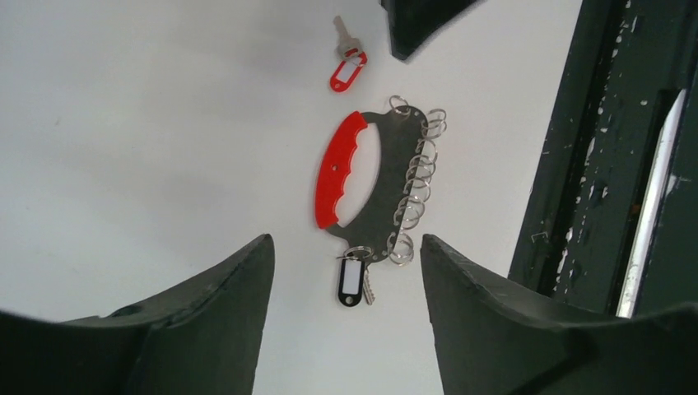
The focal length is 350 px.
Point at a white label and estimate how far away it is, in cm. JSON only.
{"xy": [352, 265], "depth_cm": 32.7}
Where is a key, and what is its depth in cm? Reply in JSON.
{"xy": [350, 49], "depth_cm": 35.7}
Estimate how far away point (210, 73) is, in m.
0.389
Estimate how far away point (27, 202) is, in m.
0.413
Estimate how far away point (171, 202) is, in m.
0.375
